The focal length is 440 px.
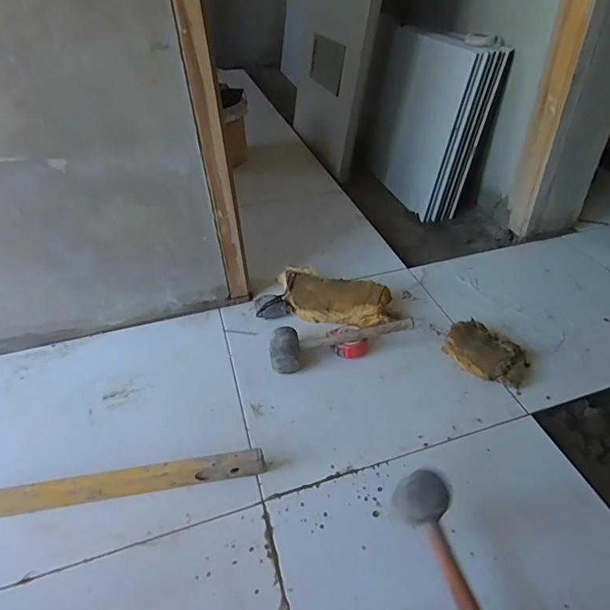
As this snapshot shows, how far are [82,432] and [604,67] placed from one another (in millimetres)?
1375

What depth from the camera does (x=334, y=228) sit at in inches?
52.79

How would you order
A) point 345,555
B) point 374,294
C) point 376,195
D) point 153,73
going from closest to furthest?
1. point 345,555
2. point 153,73
3. point 374,294
4. point 376,195

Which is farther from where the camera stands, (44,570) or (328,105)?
(328,105)

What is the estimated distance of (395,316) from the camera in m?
1.03

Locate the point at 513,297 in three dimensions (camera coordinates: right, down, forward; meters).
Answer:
(0.508, -0.020, 1.046)

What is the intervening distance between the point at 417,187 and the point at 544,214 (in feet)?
1.42

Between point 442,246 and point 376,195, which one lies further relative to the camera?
point 376,195

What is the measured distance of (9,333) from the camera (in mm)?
990

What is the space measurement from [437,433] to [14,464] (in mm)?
715

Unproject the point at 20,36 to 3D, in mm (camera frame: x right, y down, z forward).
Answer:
(-426, -405, 692)

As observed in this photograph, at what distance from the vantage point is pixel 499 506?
0.67 meters

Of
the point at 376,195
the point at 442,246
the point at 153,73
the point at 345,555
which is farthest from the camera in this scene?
the point at 376,195

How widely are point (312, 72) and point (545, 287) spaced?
4.480 feet

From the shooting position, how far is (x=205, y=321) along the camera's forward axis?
104.2cm

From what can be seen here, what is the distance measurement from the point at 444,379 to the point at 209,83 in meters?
0.70

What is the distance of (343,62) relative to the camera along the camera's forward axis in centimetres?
158.9

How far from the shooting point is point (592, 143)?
3.640 ft

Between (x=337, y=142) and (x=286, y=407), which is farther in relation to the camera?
(x=337, y=142)

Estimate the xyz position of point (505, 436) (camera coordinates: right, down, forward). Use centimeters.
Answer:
(35.3, 23.1, 76.5)

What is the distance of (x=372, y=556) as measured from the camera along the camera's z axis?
2.075 ft

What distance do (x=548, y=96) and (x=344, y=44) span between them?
31.88 inches

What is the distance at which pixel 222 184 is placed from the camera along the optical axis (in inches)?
35.88
